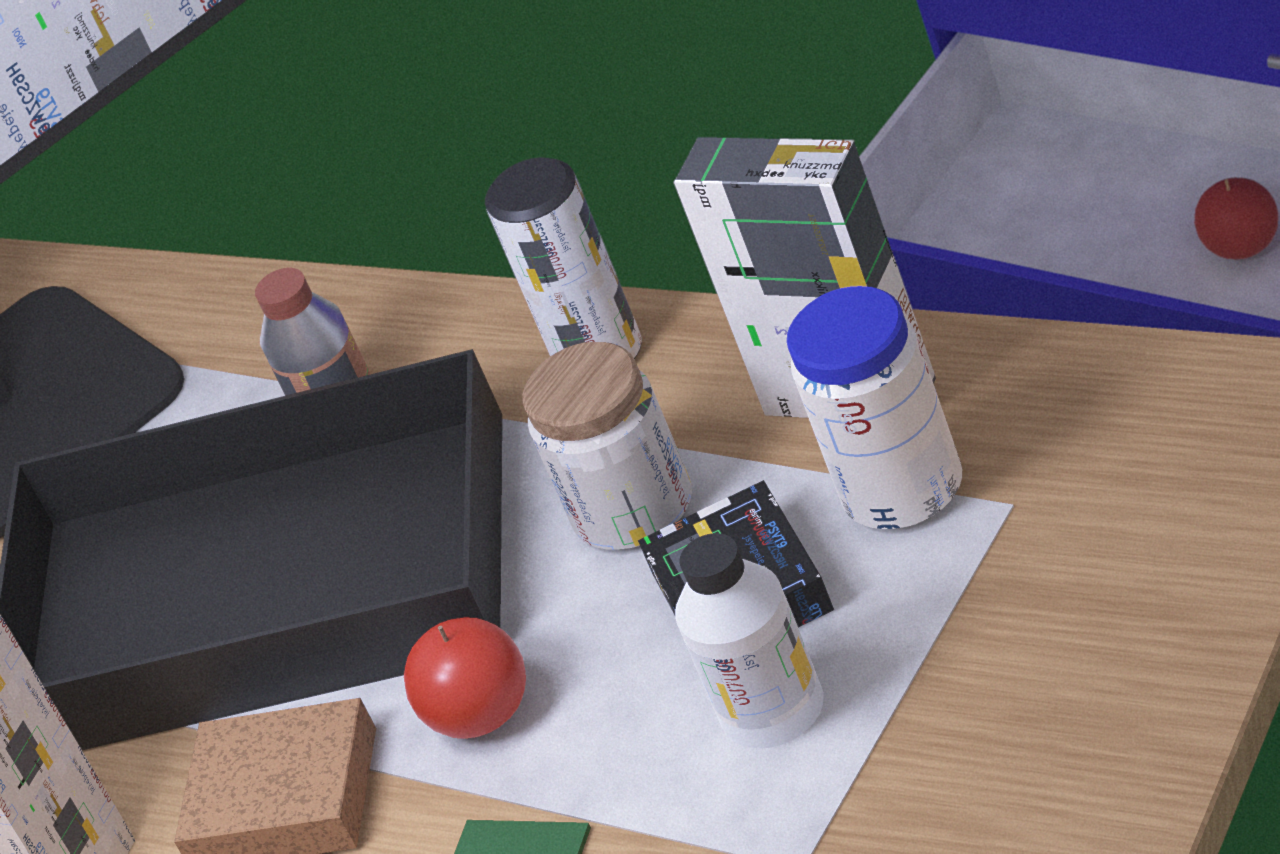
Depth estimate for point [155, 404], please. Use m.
2.32
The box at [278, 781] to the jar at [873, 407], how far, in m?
0.37
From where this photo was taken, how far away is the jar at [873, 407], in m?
2.00
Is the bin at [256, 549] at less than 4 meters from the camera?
Yes
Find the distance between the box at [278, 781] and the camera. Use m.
2.03
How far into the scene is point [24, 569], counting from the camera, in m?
2.21
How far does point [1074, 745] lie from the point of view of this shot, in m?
1.92
